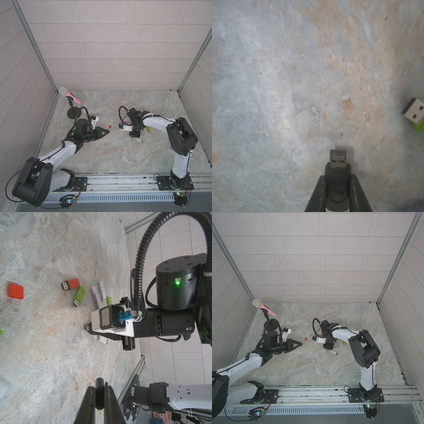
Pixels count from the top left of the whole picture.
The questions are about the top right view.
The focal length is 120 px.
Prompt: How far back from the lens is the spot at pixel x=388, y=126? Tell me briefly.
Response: It's 8.0 cm away.

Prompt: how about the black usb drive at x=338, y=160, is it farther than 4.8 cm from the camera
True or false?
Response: True.

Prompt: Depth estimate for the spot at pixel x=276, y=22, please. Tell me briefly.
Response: Looks like 7.9 cm.

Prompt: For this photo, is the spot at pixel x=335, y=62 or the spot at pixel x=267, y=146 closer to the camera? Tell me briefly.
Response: The spot at pixel x=335, y=62 is nearer.

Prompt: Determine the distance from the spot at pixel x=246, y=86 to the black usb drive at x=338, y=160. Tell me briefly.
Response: 8.0 cm

